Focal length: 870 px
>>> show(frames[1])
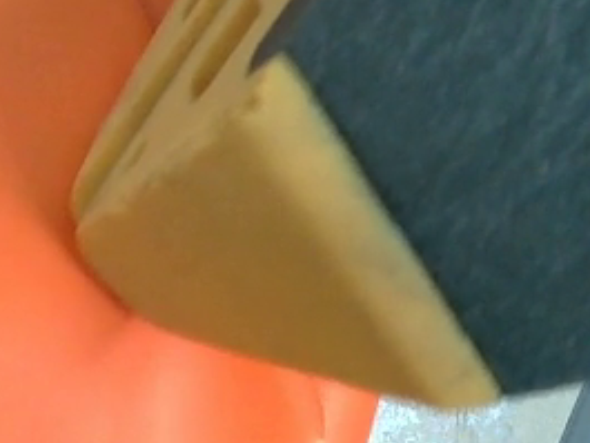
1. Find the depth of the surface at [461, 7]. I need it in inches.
2.2in.
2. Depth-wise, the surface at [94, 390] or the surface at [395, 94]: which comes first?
The surface at [395, 94].
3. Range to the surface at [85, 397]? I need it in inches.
3.5in.
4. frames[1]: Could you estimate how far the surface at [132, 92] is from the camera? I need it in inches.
3.6in.
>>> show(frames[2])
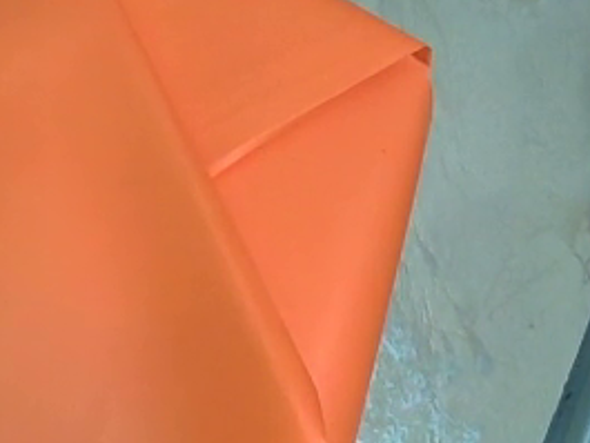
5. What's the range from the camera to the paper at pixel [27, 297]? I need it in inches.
3.4in.
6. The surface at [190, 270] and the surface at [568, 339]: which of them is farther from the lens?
The surface at [568, 339].
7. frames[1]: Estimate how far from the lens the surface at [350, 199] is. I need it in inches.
2.4in.
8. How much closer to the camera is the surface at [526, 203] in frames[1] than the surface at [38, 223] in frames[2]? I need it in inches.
1.1in.
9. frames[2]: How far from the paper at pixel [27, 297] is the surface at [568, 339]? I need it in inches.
12.3in.
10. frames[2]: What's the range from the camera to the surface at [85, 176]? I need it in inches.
3.7in.
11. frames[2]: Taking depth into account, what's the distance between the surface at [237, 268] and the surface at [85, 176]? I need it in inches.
0.8in.
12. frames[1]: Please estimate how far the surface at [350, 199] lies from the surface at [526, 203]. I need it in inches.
0.5in.
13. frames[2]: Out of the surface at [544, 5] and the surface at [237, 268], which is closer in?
The surface at [237, 268].
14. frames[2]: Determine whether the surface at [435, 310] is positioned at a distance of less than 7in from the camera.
No.
